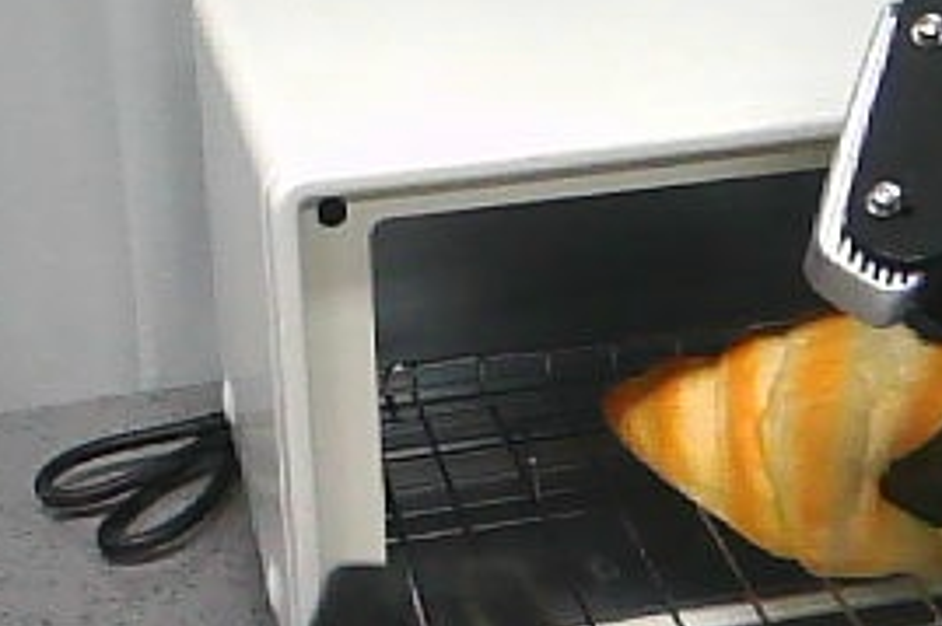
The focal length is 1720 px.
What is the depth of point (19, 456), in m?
0.695
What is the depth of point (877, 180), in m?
0.346
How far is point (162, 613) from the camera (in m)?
0.593
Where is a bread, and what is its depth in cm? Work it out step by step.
Position in the image: (779, 435)
Opposite edges: (782, 331), (846, 575)
Size in pixels = sqrt((846 - 782)**2 + (575 - 331)**2) = 252 px
Actual size ~ 6.9 cm
Depth = focal length * actual size / size in pixels = 1720 * 6.9 / 252 = 47.1 cm
